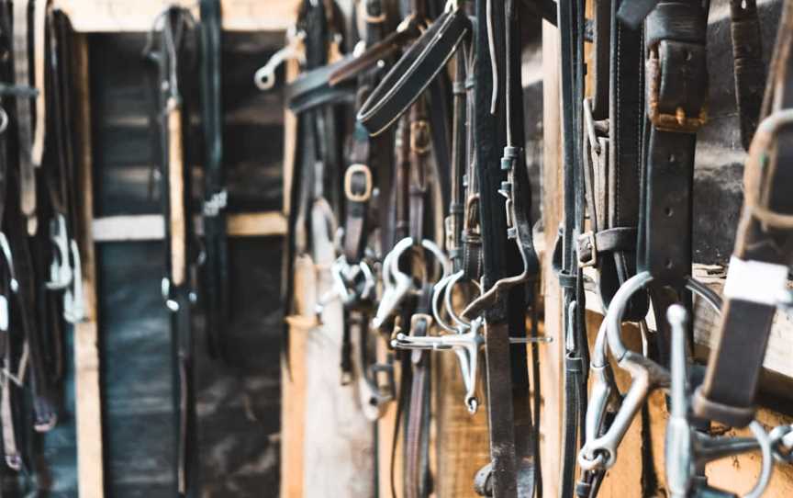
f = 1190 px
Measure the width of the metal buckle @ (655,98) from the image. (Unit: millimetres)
39 mm.
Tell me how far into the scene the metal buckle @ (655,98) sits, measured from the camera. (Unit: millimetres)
796 mm.
